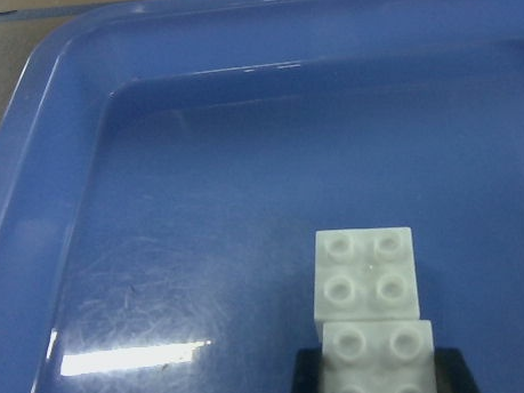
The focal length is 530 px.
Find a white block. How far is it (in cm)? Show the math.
Position in the image: (363, 265)
Opposite edges: (315, 284), (414, 274)
Span in pixels = √((414 - 315)² + (284 - 274)²) = 100 px
Actual span ≈ 3.1 cm
Distance from the camera = focal length × actual span / span in pixels = 530 × 3.1 / 100 = 16.4 cm
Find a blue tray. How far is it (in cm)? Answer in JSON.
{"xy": [505, 110], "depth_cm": 23.2}
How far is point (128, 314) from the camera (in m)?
0.186
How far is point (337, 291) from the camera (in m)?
0.163
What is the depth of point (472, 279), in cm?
18.5
